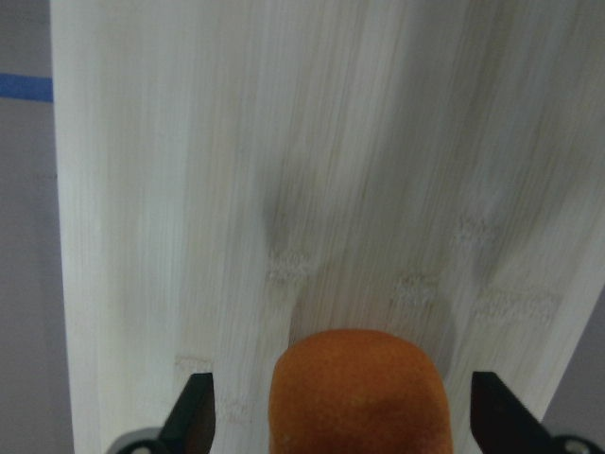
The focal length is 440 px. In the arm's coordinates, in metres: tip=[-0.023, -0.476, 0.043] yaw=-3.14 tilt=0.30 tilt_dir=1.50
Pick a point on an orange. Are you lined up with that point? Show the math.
Orange: at (355, 392)
Where the gripper would land: (338, 385)
Error right in the picture ~ 0.005 m
Error up in the picture ~ 0.007 m
Picture right, in the arm's axes = (cos(yaw), sin(yaw)) = (cos(-3.14), sin(-3.14)) = (-1.000, -0.002)
Picture up, in the arm's axes = (-sin(yaw), cos(yaw)) = (0.002, -1.000)
Move = error right * picture right + error up * picture up = 0.005 * (-1.000, -0.002) + 0.007 * (0.002, -1.000) = (-0.005, -0.007) m
Goal = tip + move = (-0.023, -0.476) + (-0.005, -0.007) = (-0.028, -0.483) m
Length of the move = sqrt((-0.005)**2 + (-0.007)**2) = 0.009 m
Lined up (within 0.02 m)? 0.009 < 0.02, so yes
